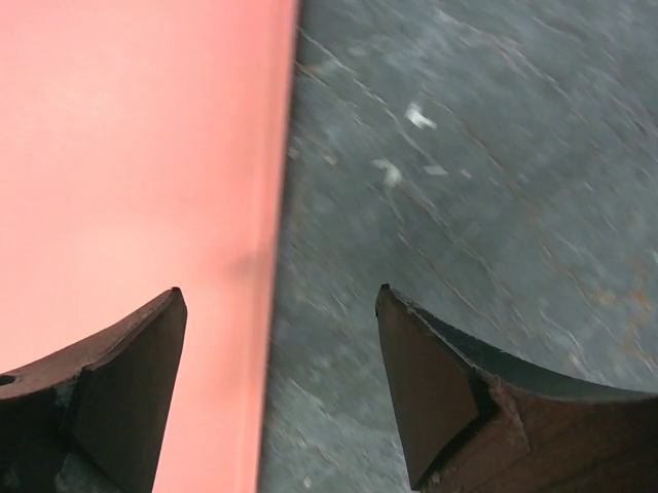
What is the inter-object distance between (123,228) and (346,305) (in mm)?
101

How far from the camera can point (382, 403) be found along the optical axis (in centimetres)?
21.7

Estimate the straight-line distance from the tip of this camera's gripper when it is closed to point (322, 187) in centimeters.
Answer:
5.6

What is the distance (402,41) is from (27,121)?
14.8 centimetres

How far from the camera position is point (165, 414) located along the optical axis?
0.393ft

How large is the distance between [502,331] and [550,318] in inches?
0.89

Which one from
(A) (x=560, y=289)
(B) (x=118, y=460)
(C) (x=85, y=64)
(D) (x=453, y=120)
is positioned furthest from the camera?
(A) (x=560, y=289)

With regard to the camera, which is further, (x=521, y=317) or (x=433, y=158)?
(x=521, y=317)

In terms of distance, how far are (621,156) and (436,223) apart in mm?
80

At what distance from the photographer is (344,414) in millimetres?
216

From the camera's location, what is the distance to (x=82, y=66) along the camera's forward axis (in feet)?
0.518

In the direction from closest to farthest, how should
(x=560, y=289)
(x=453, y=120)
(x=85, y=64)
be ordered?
(x=85, y=64), (x=453, y=120), (x=560, y=289)

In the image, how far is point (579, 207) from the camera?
200mm

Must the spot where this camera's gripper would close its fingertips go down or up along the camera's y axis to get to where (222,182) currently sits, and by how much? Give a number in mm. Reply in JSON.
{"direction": "up", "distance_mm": 43}

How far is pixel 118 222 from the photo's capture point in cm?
17.5

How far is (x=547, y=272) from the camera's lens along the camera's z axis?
0.207 metres

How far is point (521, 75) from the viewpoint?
0.596ft

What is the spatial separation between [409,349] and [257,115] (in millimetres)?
106

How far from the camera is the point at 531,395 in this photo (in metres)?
0.063

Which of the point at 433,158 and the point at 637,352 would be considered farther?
the point at 637,352

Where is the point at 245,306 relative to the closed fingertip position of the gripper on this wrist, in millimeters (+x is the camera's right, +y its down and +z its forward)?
(-20, 9, 43)

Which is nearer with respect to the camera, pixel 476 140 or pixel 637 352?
pixel 476 140

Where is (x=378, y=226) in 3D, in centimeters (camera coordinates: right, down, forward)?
(2.1, -0.9, 19.2)

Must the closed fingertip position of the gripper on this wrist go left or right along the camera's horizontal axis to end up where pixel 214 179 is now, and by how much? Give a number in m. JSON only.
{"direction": "left", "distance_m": 0.030}

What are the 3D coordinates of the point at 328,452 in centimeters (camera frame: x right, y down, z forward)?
(-0.1, 10.3, 22.1)

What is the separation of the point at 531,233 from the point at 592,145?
4.3 centimetres

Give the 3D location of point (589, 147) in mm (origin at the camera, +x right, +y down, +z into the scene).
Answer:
(107, -41, 193)
